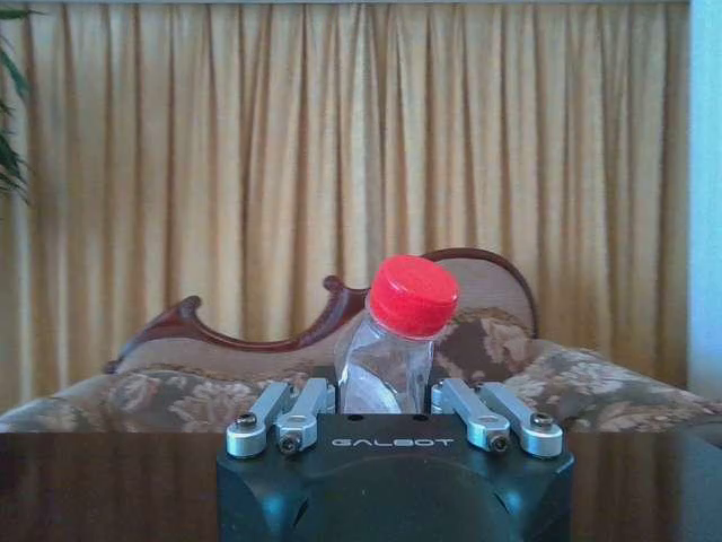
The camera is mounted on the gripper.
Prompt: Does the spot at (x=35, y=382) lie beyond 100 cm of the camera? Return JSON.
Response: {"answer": true}

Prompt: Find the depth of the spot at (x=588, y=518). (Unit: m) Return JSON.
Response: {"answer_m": 0.375}

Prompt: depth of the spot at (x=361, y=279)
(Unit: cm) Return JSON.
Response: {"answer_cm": 221.0}

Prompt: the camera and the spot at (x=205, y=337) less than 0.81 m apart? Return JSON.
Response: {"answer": false}

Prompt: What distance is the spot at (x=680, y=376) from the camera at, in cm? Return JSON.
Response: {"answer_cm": 230.9}

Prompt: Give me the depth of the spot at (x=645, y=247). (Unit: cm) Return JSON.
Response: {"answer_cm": 230.3}

